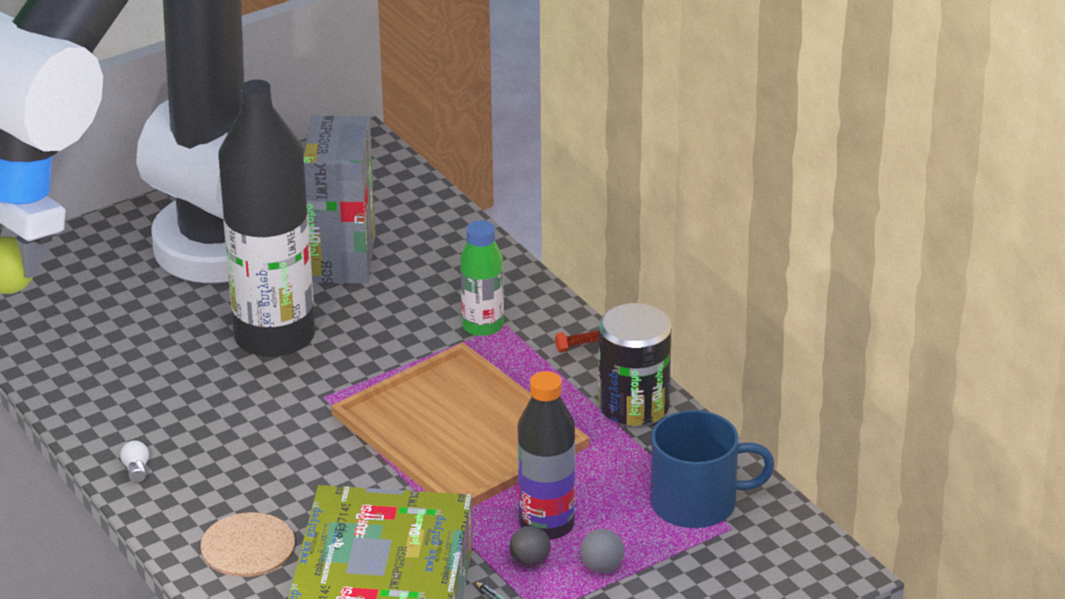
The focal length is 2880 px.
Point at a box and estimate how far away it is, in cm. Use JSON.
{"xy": [340, 198], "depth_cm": 312.4}
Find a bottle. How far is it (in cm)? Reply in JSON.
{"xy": [266, 229], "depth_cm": 298.5}
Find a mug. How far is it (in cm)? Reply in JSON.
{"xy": [699, 468], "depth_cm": 279.9}
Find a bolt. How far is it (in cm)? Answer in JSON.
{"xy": [574, 340], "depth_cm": 308.1}
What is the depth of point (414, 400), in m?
3.010
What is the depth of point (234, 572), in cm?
279.3
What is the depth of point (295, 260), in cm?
302.4
